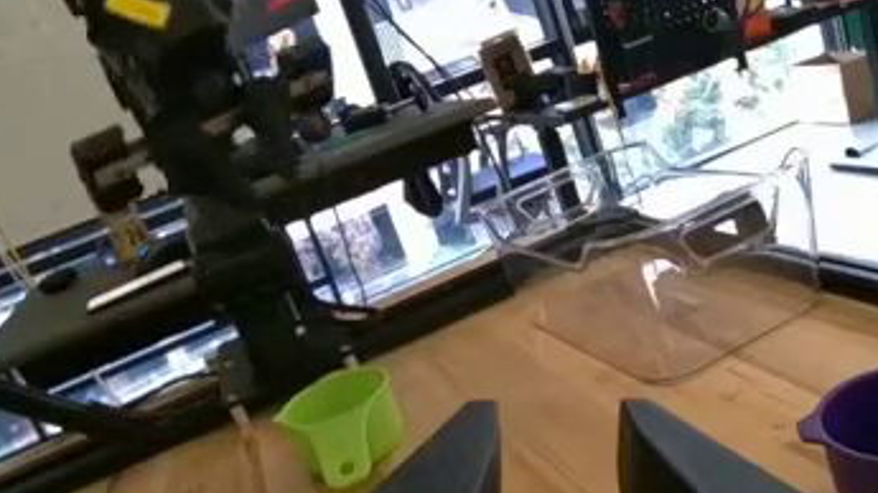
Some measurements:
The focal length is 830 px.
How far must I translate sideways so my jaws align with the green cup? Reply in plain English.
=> I'd say 11.0 cm to the left.
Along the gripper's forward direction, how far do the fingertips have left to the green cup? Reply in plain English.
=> 38.0 cm ahead.
